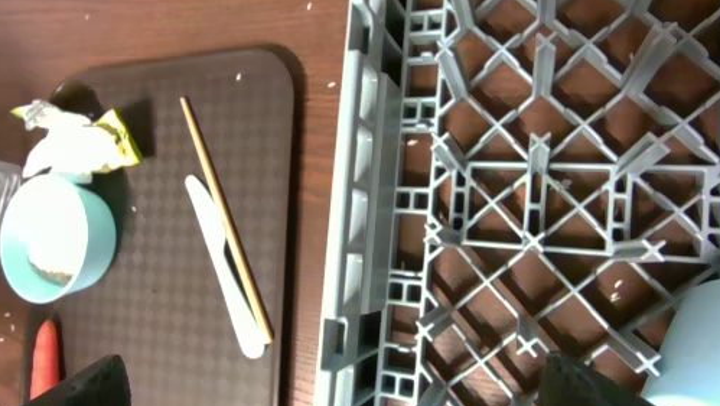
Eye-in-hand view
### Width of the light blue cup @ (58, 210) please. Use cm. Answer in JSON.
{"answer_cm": 11.6}

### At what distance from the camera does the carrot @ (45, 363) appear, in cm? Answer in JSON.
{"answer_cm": 46.9}

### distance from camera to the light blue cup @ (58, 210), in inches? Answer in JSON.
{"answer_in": 17.9}

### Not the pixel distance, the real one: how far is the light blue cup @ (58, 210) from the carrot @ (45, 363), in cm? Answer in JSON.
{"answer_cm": 15.6}

